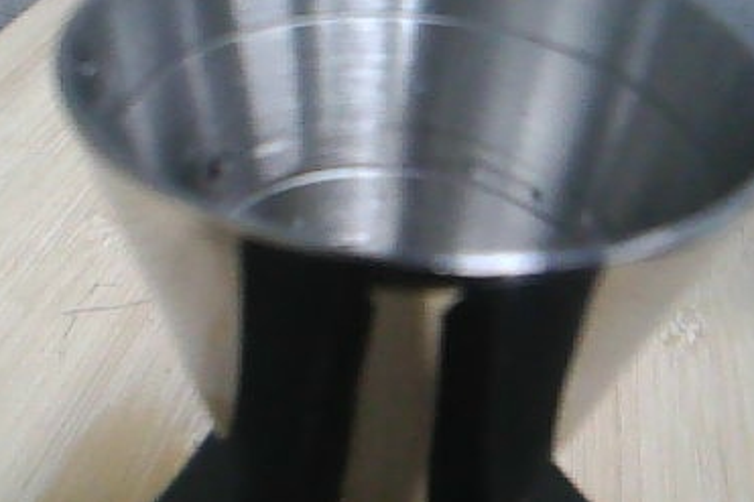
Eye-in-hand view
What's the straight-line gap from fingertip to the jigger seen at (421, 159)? 1.8 in
